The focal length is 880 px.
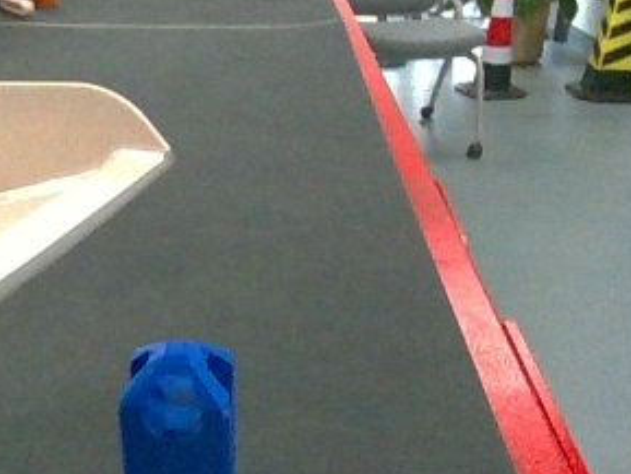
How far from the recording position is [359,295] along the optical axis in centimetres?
63.8

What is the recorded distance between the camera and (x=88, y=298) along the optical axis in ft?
2.014

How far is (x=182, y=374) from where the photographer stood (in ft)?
1.145

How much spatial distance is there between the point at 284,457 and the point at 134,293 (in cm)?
22.1

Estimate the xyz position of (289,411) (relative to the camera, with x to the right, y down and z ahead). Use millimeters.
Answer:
(-16, 100, 494)

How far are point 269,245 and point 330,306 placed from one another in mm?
115

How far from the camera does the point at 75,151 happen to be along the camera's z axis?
34.6 centimetres

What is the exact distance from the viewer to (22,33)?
4.677ft

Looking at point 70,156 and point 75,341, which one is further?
point 75,341

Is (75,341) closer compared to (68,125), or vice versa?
(68,125)

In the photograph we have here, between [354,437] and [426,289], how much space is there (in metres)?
0.202

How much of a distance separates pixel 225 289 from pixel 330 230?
0.455ft

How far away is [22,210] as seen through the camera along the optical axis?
0.329 m

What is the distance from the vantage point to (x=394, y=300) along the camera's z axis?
2.075 feet

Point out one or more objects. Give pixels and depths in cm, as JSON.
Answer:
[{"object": "red strip", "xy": [498, 376], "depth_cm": 55.5}]

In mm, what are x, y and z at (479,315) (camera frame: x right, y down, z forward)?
(112, 56, 627)

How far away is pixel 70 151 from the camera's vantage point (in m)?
0.346
